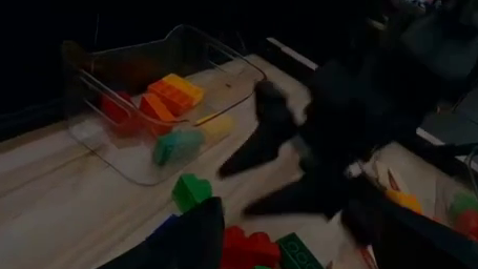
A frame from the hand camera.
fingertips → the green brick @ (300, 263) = 30.6 cm
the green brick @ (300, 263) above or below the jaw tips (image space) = below
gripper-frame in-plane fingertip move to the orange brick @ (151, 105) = left 17.9 cm; down 4.4 cm
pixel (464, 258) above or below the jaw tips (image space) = below
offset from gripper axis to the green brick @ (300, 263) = right 2.8 cm; down 19.7 cm
